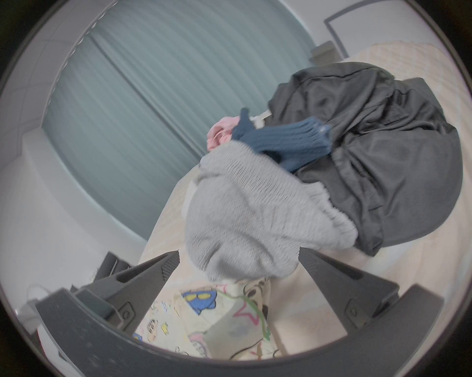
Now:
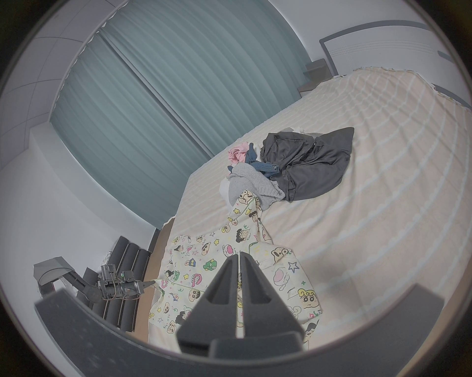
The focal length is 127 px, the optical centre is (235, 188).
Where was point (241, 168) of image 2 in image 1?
[216, 152]
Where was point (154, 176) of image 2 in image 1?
[141, 185]
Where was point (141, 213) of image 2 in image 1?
[131, 226]
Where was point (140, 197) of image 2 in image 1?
[129, 208]
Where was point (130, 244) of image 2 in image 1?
[118, 261]
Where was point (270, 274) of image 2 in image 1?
out of view
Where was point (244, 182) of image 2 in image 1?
[221, 191]
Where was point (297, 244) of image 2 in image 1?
out of view
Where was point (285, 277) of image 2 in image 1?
out of view
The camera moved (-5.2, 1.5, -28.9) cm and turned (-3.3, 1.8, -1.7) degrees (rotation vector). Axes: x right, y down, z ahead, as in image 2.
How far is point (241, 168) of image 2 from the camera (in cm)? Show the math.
Match in image 1: (216, 152)
Lens distortion: small
Corrected for the turn = (216, 152) rotated by (3.3, -1.8, 1.7) degrees = (213, 143)
Parallax in x = 213 - 241 = -28 px
Pixels from centre = 213 - 235 = -22 px
Depth = (focal length * move right - pixels from centre * move ahead) / parallax = (127 * (-5.2) - (-22) * (-28.9)) / (-28) = (-660.4 - 635.8) / (-28) = -1296.2 / (-28) = 46.3 cm
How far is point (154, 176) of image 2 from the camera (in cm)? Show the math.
Match in image 1: (141, 185)
Lens distortion: too large to triangulate
Estimated depth ≈ 156.0 cm
